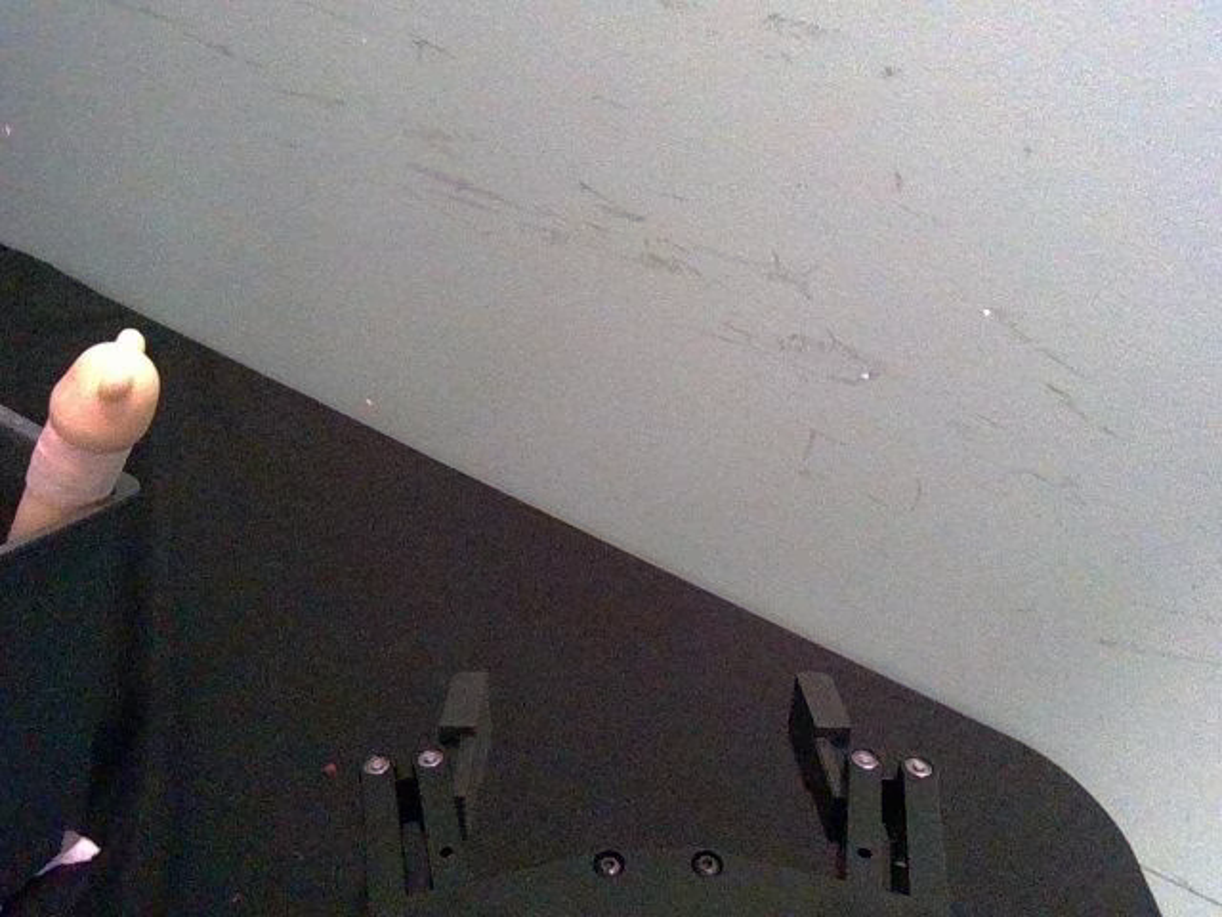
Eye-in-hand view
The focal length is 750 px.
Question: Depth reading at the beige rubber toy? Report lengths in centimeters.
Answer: ~14.1 cm

